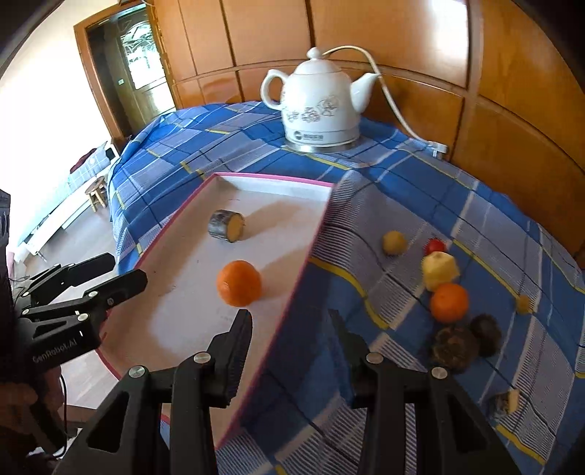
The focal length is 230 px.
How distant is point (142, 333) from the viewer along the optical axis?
20.1 centimetres

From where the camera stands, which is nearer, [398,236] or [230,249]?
[398,236]

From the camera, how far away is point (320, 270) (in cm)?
21.6

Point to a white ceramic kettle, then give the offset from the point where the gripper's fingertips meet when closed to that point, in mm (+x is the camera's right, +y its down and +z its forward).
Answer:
[322, 106], offset (55, -279, 176)

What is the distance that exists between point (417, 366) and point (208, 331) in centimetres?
19.7

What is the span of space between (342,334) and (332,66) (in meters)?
0.406

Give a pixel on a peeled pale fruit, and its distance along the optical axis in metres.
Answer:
[440, 270], 0.175 metres

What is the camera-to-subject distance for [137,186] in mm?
418

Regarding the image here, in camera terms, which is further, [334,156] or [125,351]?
[334,156]

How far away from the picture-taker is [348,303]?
7.22 inches

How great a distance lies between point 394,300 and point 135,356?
10.95 inches

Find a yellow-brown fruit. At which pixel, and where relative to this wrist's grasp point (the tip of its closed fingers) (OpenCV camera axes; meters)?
(394, 242), offset (0.111, -0.050, 0.089)

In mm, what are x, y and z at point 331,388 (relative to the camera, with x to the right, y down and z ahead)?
(33, 102, 148)

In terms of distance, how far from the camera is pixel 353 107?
0.315 metres

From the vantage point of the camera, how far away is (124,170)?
0.524 meters

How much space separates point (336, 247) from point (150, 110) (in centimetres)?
438.4

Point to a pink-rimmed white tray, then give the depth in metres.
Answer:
(256, 178), 0.302 metres

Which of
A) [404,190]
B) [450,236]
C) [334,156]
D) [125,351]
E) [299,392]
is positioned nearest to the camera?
[299,392]

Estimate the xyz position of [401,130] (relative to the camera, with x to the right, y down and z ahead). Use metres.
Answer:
(0.255, -0.282, 0.401)

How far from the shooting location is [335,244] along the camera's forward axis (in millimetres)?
228

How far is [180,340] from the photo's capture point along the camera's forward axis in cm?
19.4
